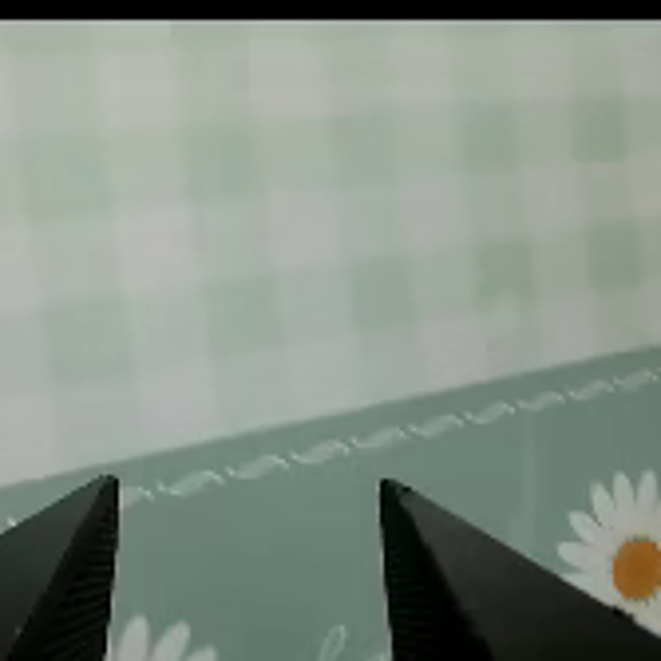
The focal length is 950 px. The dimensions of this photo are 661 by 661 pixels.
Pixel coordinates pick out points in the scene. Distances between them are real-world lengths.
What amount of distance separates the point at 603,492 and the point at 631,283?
0.399 ft

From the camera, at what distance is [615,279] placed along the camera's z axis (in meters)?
0.557

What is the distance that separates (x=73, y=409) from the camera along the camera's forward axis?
0.420 metres

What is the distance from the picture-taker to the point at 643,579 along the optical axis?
1.822 ft

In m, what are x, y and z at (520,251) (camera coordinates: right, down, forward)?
(0.103, -0.043, 0.528)

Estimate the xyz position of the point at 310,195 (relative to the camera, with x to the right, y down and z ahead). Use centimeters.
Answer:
(-1.0, -6.6, 47.3)

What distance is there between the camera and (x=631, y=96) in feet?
1.832

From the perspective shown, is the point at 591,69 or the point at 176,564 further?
the point at 591,69

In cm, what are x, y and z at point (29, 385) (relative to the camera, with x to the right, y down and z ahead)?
(-13.3, 2.4, 41.2)

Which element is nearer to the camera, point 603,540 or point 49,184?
point 49,184

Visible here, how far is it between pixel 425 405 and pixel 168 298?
14.9 cm

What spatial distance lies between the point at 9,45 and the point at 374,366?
0.229 meters

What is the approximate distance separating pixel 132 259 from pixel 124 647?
17.7 cm

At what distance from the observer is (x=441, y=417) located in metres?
0.504

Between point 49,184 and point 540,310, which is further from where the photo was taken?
point 540,310

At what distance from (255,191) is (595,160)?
0.207 m

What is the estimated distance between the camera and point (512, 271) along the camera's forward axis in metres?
0.526

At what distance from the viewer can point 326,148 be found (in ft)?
1.563

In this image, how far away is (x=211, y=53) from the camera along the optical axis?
450mm

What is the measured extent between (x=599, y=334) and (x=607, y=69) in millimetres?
149

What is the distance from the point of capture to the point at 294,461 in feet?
1.530
